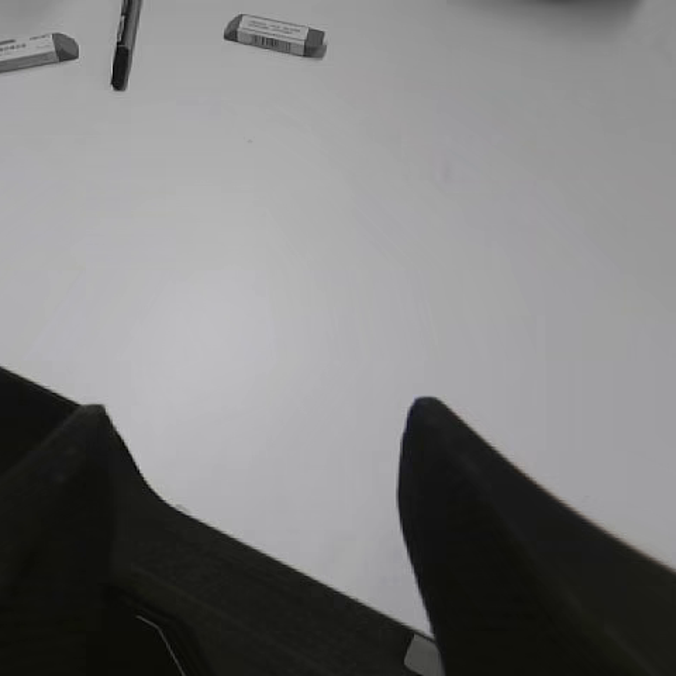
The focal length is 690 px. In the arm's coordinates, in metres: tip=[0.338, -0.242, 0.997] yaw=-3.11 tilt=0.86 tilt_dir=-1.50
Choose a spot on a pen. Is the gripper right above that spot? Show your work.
Pen: pixel (130, 34)
Where the gripper would land: (277, 567)
Error right in the picture ≈ -0.087 m
Error up in the picture ≈ 0.320 m
Picture right, in the arm's axes = (cos(yaw), sin(yaw)) = (cos(-3.11), sin(-3.11)) = (-1.000, -0.032)
Picture up, in the arm's axes = (-sin(yaw), cos(yaw)) = (0.032, -1.000)
Move = error right × picture right + error up × picture up = -0.087 × (-1.000, -0.032) + 0.320 × (0.032, -1.000) = (0.097, -0.317) m
Goal = tip + move = (0.338, -0.242) + (0.097, -0.317) = (0.435, -0.559) m
Length of the move = √(0.097² + (-0.317)²) = 0.332 m
Lined up (within 0.02 m)? 0.332 ≥ 0.02, so no
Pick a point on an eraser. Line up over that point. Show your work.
Eraser: pixel (51, 48)
Where the gripper would land: (277, 567)
Error right in the picture ≈ -0.134 m
Error up in the picture ≈ 0.305 m
Picture right, in the arm's axes = (cos(yaw), sin(yaw)) = (cos(-3.11), sin(-3.11)) = (-1.000, -0.032)
Picture up, in the arm's axes = (-sin(yaw), cos(yaw)) = (0.032, -1.000)
Move = error right × picture right + error up × picture up = -0.134 × (-1.000, -0.032) + 0.305 × (0.032, -1.000) = (0.144, -0.301) m
Goal = tip + move = (0.338, -0.242) + (0.144, -0.301) = (0.482, -0.543) m
Length of the move = √(0.144² + (-0.301)²) = 0.334 m
Lined up before moving (within 0.02 m)? 0.334 ≥ 0.02, so no
